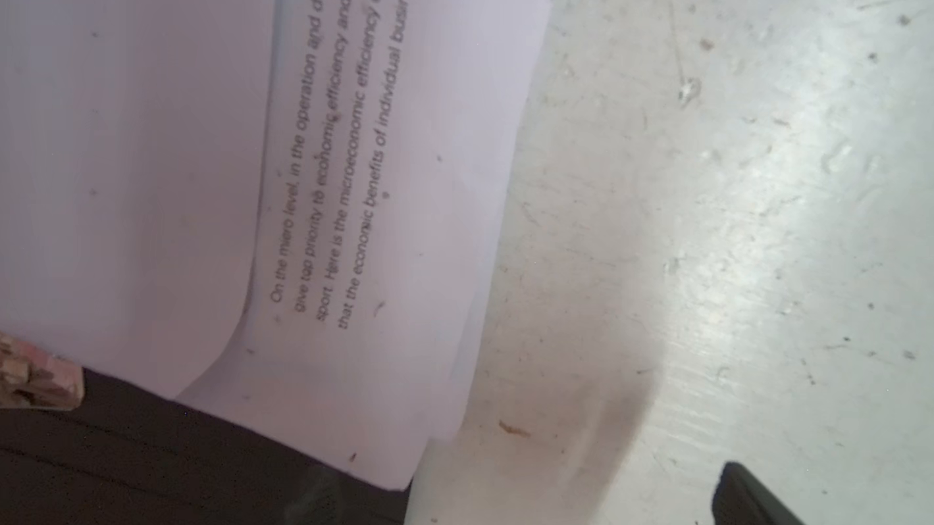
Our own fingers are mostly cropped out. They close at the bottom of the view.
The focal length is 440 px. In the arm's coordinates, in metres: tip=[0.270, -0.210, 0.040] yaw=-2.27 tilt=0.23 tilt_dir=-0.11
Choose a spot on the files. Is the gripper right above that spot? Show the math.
Files: at (391, 397)
Spot straight below the gripper: (528, 405)
Gap right in the picture: about -0.039 m
Gap up in the picture: about 0.001 m
Picture right, in the arm's axes = (cos(yaw), sin(yaw)) = (cos(-2.27), sin(-2.27)) = (-0.644, -0.765)
Picture up, in the arm's axes = (-sin(yaw), cos(yaw)) = (0.765, -0.644)
Move = gap right * picture right + gap up * picture up = -0.039 * (-0.644, -0.765) + 0.001 * (0.765, -0.644) = (0.026, 0.029) m
Goal = tip + move = (0.270, -0.210) + (0.026, 0.029) = (0.296, -0.181) m
Length of the move = sqrt(0.026^2 + 0.029^2) = 0.039 m
Lined up (within 0.02 m)? 0.039 >= 0.02, so no
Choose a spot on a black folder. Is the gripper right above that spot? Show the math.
Black folder: at (88, 506)
Spot straight below the gripper: (528, 405)
Gap right in the picture: about -0.152 m
Gap up in the picture: about -0.047 m
Picture right, in the arm's axes = (cos(yaw), sin(yaw)) = (cos(-2.27), sin(-2.27)) = (-0.644, -0.765)
Picture up, in the arm's axes = (-sin(yaw), cos(yaw)) = (0.765, -0.644)
Move = gap right * picture right + gap up * picture up = -0.152 * (-0.644, -0.765) + (-0.047) * (0.765, -0.644) = (0.062, 0.147) m
Goal = tip + move = (0.270, -0.210) + (0.062, 0.147) = (0.332, -0.063) m
Length of the move = sqrt(0.062^2 + 0.147^2) = 0.160 m
Lined up (within 0.02 m)? 0.160 >= 0.02, so no
